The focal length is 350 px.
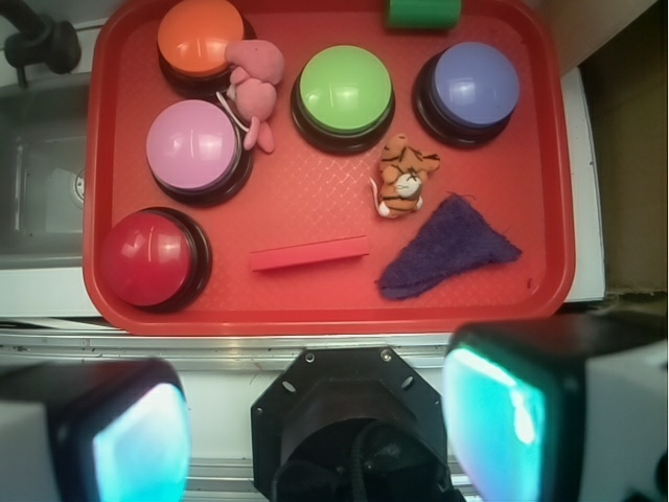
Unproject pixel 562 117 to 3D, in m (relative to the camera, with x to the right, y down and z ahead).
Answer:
(0.218, -0.123, 0.290)

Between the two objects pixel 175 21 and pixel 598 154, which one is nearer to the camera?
pixel 175 21

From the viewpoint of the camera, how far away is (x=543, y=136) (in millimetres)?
298

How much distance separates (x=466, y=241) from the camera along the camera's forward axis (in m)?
0.272

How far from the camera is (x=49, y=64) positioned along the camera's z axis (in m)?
0.281

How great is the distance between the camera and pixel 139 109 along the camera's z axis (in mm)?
289

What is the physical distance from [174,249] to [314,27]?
0.753 feet

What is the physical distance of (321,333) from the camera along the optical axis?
27.2cm

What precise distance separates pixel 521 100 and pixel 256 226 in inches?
10.42

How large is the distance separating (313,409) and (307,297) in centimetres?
8.9

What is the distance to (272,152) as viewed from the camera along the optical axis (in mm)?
290

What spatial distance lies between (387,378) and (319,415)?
73mm

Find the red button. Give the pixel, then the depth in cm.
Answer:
(153, 257), 24.7 cm

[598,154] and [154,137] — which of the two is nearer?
[154,137]

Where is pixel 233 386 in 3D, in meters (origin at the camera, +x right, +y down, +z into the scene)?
(-0.069, 0.107, 0.279)

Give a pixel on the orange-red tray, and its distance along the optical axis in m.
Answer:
(543, 157), 0.298 m

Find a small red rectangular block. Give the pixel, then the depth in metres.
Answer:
(308, 253), 0.262 metres

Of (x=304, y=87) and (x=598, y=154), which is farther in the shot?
(x=598, y=154)

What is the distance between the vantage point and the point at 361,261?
28.8 centimetres

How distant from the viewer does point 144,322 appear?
269mm
